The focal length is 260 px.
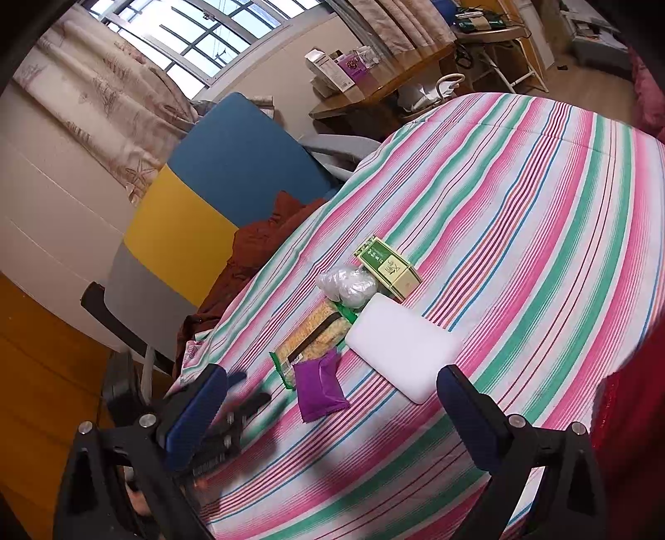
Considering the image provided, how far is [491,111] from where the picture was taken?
26.6 centimetres

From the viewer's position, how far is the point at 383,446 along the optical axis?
0.174 m

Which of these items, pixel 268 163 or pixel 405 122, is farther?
pixel 268 163

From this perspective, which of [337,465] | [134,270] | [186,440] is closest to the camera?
[186,440]

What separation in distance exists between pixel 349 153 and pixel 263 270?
1.065ft

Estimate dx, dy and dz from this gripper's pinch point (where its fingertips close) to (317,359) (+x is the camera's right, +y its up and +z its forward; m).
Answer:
(-0.015, -0.030, 0.112)

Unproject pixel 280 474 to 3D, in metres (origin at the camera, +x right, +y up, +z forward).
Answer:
(-0.054, -0.194, 0.217)

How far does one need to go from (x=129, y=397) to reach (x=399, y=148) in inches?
18.30

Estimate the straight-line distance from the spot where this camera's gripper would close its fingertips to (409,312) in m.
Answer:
0.099

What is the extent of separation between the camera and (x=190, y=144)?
28.20 inches

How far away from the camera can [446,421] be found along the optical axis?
15.4 centimetres

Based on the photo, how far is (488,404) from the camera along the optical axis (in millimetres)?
72

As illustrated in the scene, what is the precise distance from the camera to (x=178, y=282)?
899mm

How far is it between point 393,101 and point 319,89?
1.399 feet

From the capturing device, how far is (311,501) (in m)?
0.179

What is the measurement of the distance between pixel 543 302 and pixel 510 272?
0.040 metres

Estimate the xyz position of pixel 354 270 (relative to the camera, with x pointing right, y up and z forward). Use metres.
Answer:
(0.023, 0.021, 0.257)

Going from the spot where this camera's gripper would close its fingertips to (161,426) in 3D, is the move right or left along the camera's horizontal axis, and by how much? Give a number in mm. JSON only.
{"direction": "left", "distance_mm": 56}

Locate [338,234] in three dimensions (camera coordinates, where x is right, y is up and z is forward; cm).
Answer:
(1.0, 8.0, 35.4)

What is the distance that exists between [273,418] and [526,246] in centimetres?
31.3

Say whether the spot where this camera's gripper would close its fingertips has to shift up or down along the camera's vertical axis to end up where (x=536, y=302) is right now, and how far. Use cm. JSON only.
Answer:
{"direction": "up", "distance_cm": 2.8}

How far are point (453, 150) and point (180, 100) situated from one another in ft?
3.264

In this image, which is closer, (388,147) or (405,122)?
(388,147)

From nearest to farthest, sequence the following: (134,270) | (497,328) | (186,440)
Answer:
(186,440) → (497,328) → (134,270)

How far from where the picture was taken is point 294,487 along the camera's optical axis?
19.8 centimetres

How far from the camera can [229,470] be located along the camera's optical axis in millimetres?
263

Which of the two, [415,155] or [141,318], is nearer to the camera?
[415,155]
